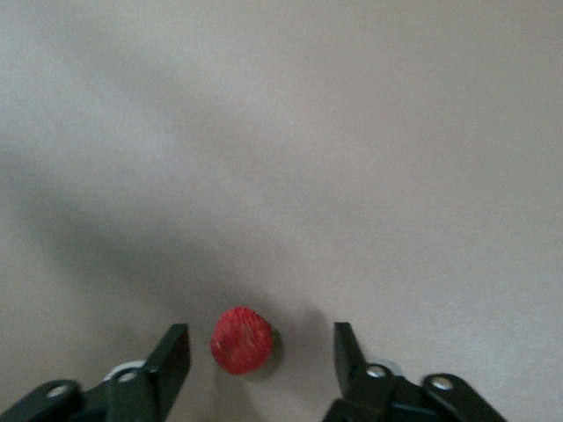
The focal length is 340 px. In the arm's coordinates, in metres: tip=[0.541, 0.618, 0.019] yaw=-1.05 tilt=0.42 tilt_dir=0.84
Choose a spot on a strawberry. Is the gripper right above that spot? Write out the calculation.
Strawberry: at (242, 339)
Going straight down, the gripper lands at: (262, 335)
Offset right in the image ≈ -0.009 m
Offset up in the image ≈ -0.002 m
Image right, in the arm's axes = (cos(yaw), sin(yaw)) = (cos(-1.05), sin(-1.05)) = (0.498, -0.867)
Image up, in the arm's axes = (-sin(yaw), cos(yaw)) = (0.867, 0.498)
Move = offset right · image right + offset up · image up = -0.009 · (0.498, -0.867) + (-0.002) · (0.867, 0.498) = (-0.006, 0.007) m
Target = tip + move = (0.541, 0.618) + (-0.006, 0.007) = (0.535, 0.625) m
Length of the move = √((-0.006)² + 0.007²) = 0.009 m
Lined up (within 0.02 m)? 0.009 < 0.02, so yes
